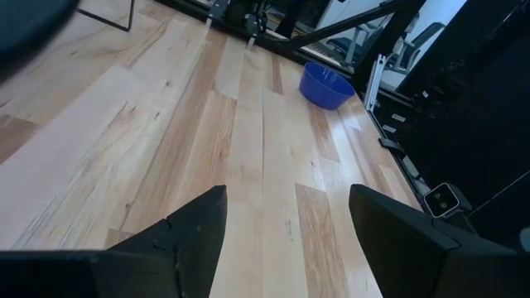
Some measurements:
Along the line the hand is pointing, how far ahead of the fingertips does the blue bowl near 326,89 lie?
0.436 meters.
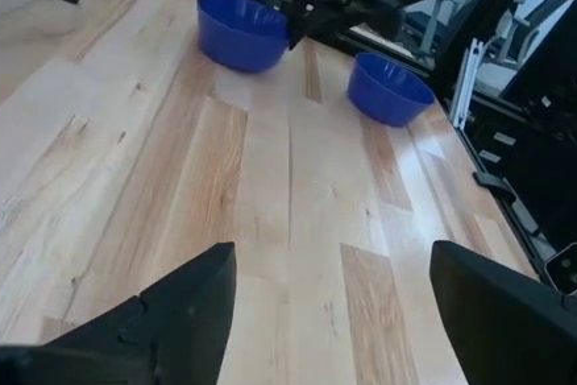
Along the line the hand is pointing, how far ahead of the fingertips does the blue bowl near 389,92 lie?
0.438 meters.
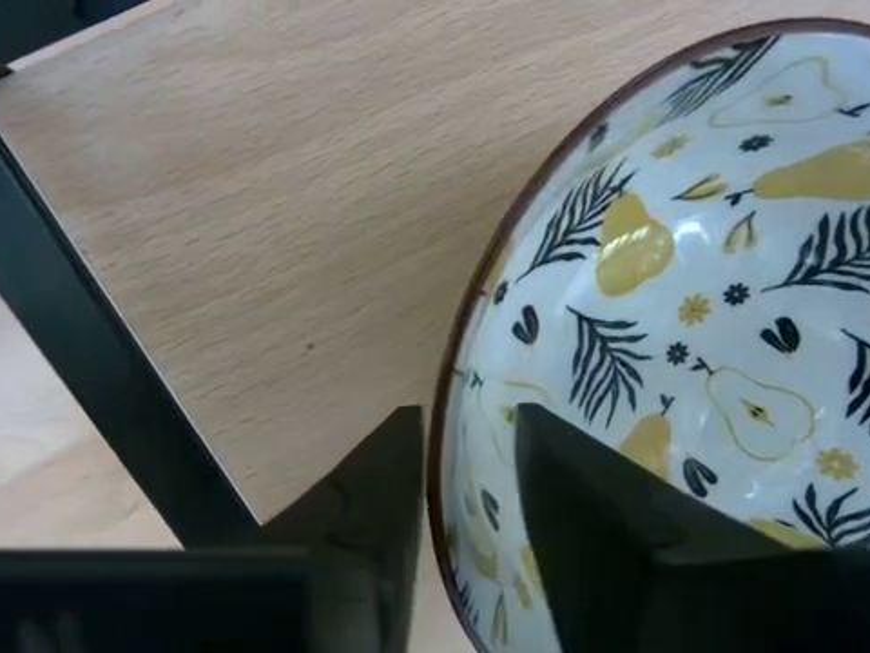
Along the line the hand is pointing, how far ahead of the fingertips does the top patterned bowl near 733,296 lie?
0.029 meters.
